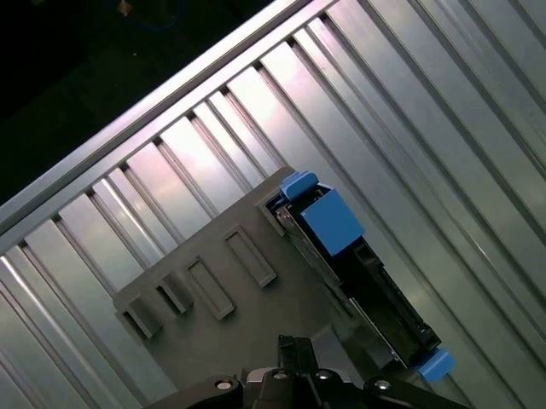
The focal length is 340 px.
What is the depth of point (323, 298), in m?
0.31
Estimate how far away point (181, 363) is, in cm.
30.7
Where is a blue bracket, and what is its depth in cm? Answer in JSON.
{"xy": [440, 364], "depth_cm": 15.6}
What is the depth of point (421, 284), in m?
0.32
